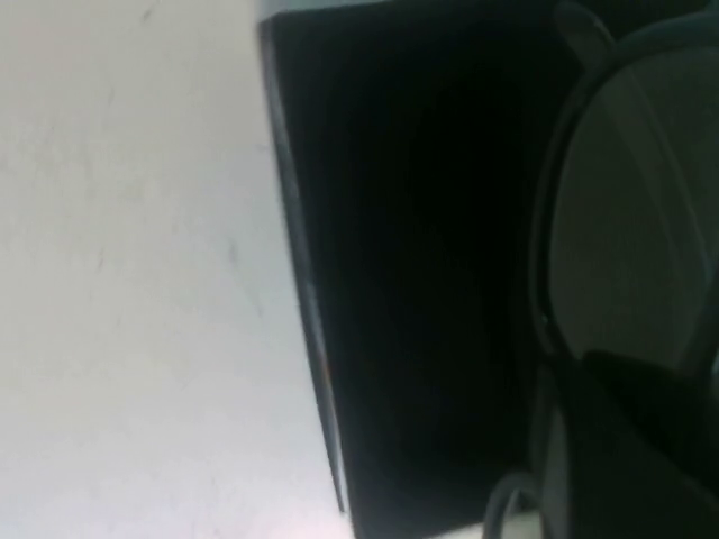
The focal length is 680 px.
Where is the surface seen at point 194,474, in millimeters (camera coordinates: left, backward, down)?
(57, -242, 67)

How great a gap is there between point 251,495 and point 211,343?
5.8cm

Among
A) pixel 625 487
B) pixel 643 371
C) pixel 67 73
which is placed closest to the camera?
pixel 625 487

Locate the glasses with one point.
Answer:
(629,202)

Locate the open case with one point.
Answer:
(416, 258)

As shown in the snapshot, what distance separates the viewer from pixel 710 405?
0.313 feet

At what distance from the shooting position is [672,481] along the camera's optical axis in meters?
0.076

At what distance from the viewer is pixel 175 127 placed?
0.221 metres

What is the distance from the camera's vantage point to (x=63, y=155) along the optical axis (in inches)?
8.60

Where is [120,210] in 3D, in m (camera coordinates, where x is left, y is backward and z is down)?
(0.078, -0.225, -0.024)

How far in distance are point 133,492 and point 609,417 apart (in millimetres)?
193

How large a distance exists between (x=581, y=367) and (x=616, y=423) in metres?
0.022

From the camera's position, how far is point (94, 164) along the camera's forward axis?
0.220 meters

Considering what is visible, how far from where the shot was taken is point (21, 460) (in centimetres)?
23.4

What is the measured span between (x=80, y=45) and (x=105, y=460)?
0.137 metres

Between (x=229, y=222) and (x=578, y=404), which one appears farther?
(x=229, y=222)

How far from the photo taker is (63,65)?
0.212m

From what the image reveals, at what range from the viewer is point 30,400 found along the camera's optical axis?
0.757 feet

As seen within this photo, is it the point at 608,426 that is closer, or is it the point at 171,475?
the point at 608,426
